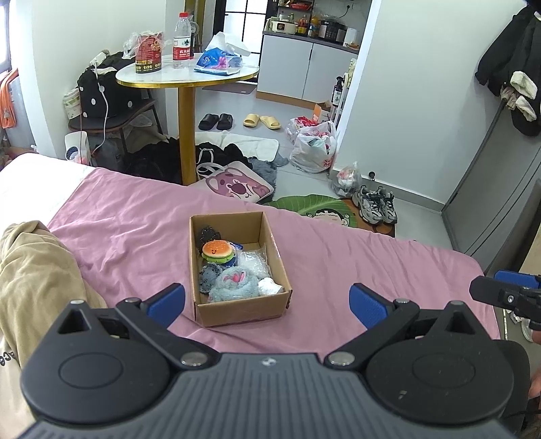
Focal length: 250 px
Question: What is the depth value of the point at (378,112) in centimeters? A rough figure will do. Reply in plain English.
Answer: It's 119 cm away.

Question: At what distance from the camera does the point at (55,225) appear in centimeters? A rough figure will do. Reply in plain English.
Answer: Somewhere near 49 cm.

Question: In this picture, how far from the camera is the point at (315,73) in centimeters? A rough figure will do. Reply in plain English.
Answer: Somewhere near 208 cm.

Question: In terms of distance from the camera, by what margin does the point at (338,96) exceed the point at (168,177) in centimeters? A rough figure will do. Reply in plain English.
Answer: Around 27 cm deeper.

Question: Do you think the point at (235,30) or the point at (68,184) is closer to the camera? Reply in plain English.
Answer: The point at (68,184) is the nearer one.

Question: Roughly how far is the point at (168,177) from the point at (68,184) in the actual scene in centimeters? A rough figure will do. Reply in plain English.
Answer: Close to 61 cm.

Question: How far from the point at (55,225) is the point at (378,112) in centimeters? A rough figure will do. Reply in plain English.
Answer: About 150 cm, straight-line.

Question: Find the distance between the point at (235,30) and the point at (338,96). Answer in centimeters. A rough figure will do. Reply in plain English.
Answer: Roughly 182 cm in a straight line.

